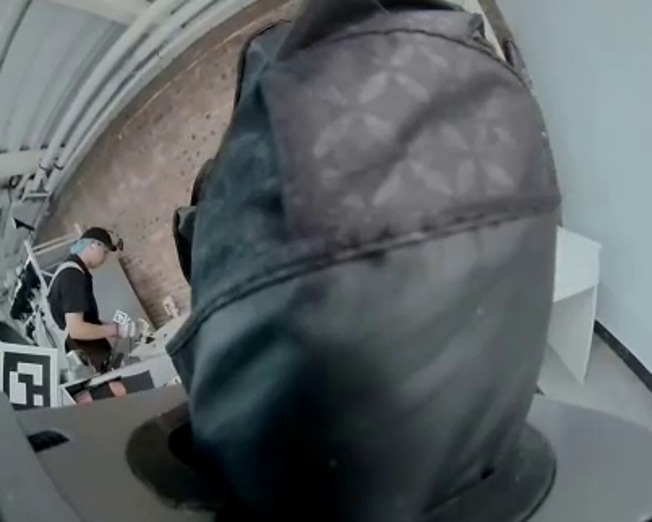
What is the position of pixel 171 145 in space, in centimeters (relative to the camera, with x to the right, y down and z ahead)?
(-109.9, -80.7, 147.4)

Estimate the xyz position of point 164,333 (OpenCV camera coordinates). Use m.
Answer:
(-1.217, 0.547, 1.640)

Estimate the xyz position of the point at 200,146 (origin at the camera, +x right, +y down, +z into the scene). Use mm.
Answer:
(-838, -749, 1438)

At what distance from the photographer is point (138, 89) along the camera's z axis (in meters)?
1.37

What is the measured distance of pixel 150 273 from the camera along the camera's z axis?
192.8 cm

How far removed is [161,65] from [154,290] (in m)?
1.83

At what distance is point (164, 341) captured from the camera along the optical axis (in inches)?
57.70

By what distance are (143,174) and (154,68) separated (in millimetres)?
791

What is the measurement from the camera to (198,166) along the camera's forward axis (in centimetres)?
148.6

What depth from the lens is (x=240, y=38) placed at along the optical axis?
44.69 inches

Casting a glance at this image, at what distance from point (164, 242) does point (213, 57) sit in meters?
1.39

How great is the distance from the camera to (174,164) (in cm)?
152.1

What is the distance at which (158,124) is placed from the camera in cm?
143.8

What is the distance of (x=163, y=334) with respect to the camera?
1623mm

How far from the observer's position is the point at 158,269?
74.37 inches

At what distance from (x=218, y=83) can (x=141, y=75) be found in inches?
23.20

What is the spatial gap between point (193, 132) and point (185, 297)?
1.30 meters

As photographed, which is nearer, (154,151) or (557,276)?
(557,276)

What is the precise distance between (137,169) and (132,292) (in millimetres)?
1143
